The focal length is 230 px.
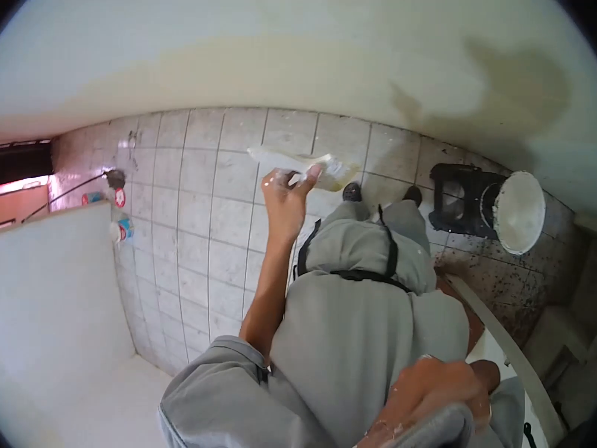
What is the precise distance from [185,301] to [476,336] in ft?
6.712

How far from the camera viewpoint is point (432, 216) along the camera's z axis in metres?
1.153

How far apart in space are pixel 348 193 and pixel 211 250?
1009mm

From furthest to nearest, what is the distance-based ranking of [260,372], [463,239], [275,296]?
[463,239], [275,296], [260,372]

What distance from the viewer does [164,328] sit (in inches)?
75.70

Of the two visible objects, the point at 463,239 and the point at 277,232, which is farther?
the point at 463,239

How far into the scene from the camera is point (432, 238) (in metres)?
1.187

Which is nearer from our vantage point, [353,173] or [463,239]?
[353,173]

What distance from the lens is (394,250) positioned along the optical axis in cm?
40.7

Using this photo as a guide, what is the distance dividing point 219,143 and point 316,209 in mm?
749

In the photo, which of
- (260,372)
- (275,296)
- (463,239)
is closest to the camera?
(260,372)

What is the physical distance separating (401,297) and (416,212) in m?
0.507

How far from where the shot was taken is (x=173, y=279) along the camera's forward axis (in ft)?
5.562

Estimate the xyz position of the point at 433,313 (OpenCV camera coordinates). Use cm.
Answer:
(19.3, 12.4, 26.6)

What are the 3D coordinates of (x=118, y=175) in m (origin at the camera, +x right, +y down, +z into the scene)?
(-1.634, -0.464, 1.580)

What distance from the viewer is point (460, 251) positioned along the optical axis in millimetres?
1158

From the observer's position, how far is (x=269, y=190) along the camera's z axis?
0.954ft

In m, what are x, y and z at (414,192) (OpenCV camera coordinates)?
(0.649, -0.178, 1.152)

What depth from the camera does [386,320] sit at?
247 mm

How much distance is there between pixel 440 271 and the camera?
119.7 centimetres

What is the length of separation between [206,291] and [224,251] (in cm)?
41.3

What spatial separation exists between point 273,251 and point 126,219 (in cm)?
204.5
